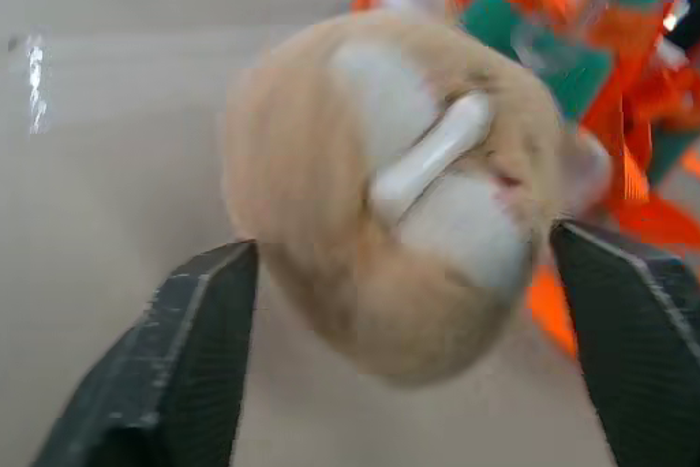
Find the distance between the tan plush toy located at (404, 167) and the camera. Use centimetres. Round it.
Its depth is about 10 cm.

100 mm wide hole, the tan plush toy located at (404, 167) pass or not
yes

